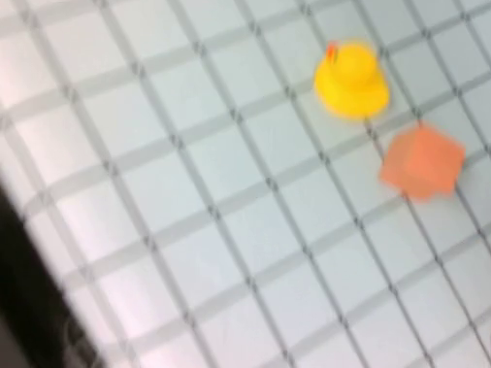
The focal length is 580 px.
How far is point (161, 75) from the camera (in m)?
0.36
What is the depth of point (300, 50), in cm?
39.4
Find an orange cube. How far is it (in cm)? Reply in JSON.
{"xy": [423, 161], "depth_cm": 36.5}
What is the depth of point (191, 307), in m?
0.34
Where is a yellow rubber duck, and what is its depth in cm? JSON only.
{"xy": [350, 83], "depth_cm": 36.8}
